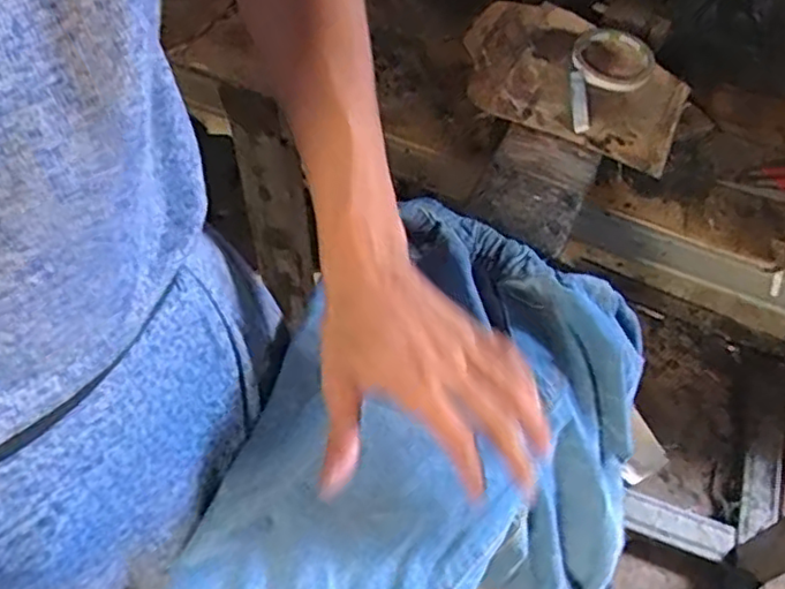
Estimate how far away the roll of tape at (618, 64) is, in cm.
74.1
